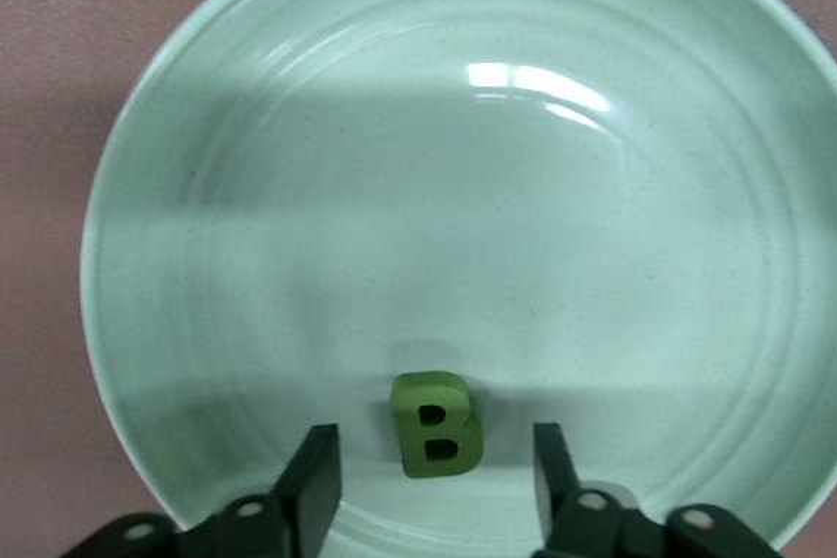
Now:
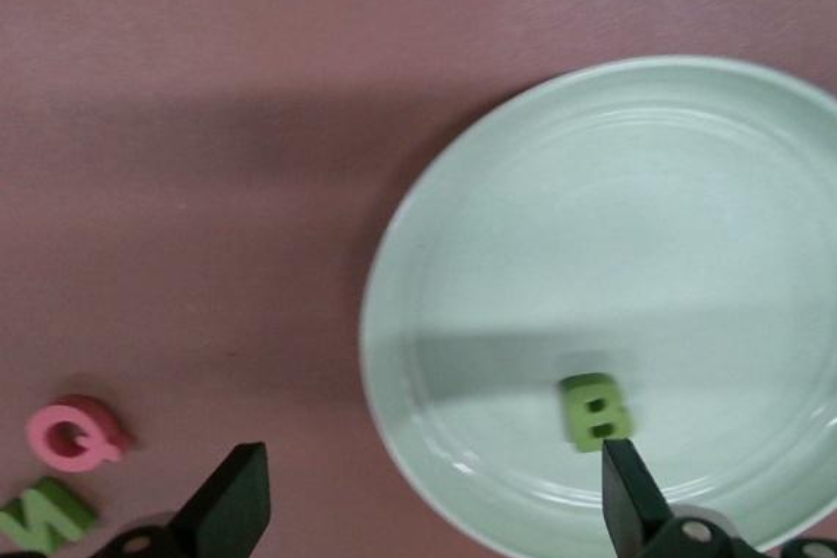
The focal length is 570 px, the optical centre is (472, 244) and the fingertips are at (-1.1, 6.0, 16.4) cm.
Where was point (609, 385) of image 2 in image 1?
[450, 389]
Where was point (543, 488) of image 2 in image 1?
[362, 523]
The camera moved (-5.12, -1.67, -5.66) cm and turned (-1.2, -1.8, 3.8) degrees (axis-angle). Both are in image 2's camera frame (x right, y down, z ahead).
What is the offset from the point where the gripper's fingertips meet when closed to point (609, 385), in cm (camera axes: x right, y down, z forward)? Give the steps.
Match in image 1: (450, 389)
Lens distortion: small
Corrected for the turn = (450, 389) rotated by (1.2, 1.8, -3.8) degrees = (477, 377)
Disparity in x = 477 - 609 = -132 px
Pixels from centre = 477 - 472 = 5 px
Depth = (focal length · move right - pixels from centre · move ahead) / disparity = (570 · (-5.12) - 5 · (-5.66)) / (-132) = (-2918.4 - (-28.3)) / (-132) = -2890.1 / (-132) = 21.9 cm
Right of the camera = (x - centre x) · depth / focal length = (609 - 472) · 21.9 / 570 = 5.3 cm
Down from the camera = (y - centre y) · depth / focal length = (385 - 244) · 21.9 / 570 = 5.4 cm
Offset = (right, down, depth) - fingertips = (5.3, 5.4, 21.9) - (-1.1, 6.0, 16.4) = (6.4, -0.6, 5.5) cm
Is that point where the fingertips would close? no
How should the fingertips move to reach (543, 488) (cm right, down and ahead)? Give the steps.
Match in image 1: (362, 523)
Lens distortion: small
Corrected for the turn = (362, 523) rotated by (1.2, 1.8, -3.8) degrees = (399, 513)
Disparity in x = 399 - 543 = -144 px
Pixels from centre = 399 - 472 = -73 px
Depth = (focal length · move right - pixels from centre · move ahead) / disparity = (570 · (-5.12) - (-73) · (-5.66)) / (-144) = (-2918.4 - 413.18) / (-144) = -3331.58 / (-144) = 23.1 cm
Right of the camera = (x - centre x) · depth / focal length = (543 - 472) · 23.1 / 570 = 2.9 cm
Down from the camera = (y - centre y) · depth / focal length = (488 - 244) · 23.1 / 570 = 9.9 cm
Offset = (right, down, depth) - fingertips = (2.9, 9.9, 23.1) - (-1.1, 6.0, 16.4) = (4.0, 3.9, 6.7) cm
Is that point where the fingertips would close? no
